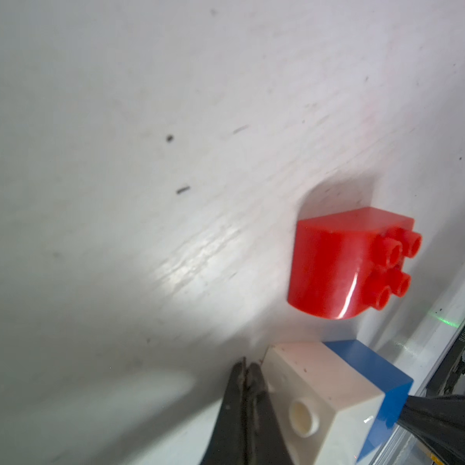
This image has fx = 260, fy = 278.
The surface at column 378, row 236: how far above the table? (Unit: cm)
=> About 1.8 centimetres.
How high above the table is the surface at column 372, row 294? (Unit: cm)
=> About 2.1 centimetres.
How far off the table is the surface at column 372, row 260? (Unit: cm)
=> About 1.8 centimetres.
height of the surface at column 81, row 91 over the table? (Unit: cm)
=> About 0.0 centimetres.
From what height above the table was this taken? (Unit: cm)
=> About 5.9 centimetres.
